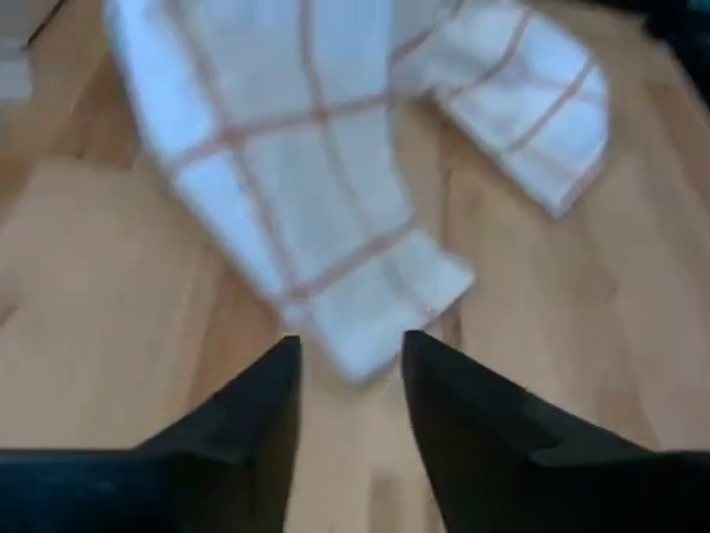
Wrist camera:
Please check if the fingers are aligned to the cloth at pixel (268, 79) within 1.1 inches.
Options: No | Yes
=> No
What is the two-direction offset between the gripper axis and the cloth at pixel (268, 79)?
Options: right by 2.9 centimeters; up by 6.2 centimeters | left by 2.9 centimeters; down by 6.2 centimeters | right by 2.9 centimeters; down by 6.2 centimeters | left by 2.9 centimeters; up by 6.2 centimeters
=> left by 2.9 centimeters; up by 6.2 centimeters
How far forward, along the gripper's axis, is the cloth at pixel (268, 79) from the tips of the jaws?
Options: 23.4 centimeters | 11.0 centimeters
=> 11.0 centimeters
